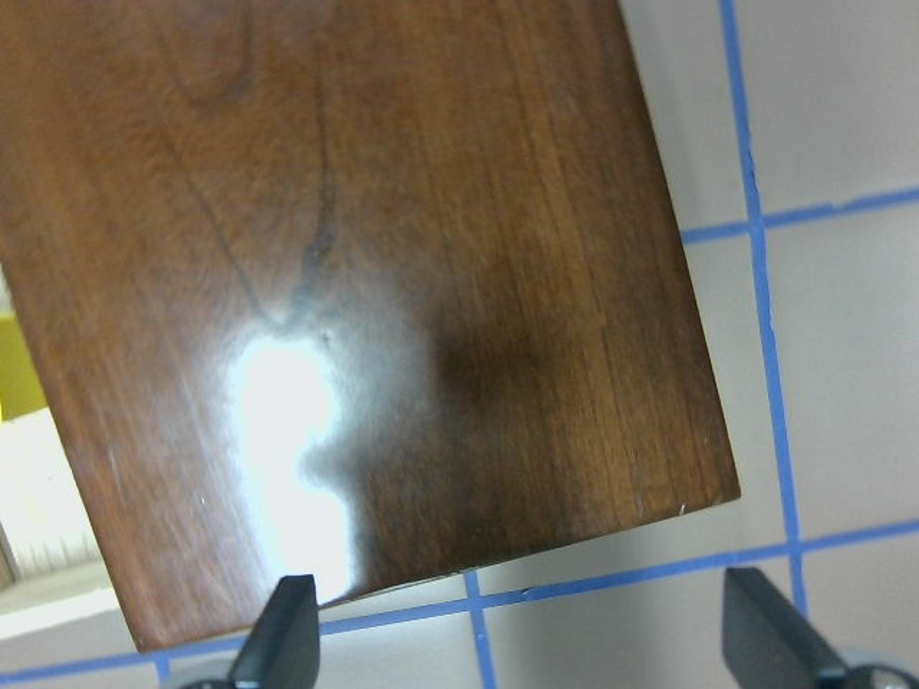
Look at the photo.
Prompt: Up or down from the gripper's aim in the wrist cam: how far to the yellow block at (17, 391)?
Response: Up by 1.9cm.

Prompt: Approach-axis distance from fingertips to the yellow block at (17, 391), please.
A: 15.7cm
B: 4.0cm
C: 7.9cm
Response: A: 15.7cm

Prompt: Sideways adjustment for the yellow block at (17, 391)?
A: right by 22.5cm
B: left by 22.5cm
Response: B: left by 22.5cm

